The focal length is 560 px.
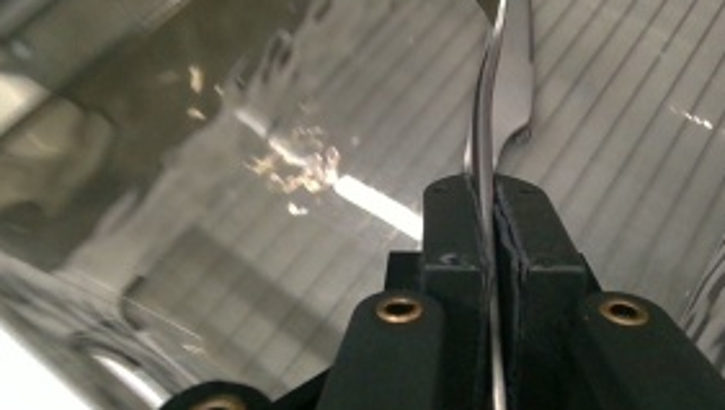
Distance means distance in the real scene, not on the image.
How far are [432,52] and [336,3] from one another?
4.6cm

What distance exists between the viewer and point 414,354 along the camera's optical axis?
2.49 inches

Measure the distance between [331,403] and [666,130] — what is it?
0.589 ft

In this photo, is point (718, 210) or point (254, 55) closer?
point (718, 210)

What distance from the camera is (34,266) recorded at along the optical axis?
0.197m

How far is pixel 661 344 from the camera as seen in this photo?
61mm

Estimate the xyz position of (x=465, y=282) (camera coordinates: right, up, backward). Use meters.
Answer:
(0.014, -0.011, -0.076)

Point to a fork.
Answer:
(499,63)

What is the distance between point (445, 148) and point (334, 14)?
0.250 feet

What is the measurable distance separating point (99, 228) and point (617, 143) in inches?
7.14

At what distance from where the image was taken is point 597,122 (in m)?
0.194

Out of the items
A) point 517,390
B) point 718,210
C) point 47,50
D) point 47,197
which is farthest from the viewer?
point 47,50

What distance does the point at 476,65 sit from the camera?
0.208 metres

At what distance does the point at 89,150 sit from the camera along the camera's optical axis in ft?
0.692

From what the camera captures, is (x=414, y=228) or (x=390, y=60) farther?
(x=390, y=60)

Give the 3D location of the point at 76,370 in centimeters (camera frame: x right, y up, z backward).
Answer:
(-8.6, -5.0, -18.3)

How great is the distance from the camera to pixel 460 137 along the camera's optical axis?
0.642 ft

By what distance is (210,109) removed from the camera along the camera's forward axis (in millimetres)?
212
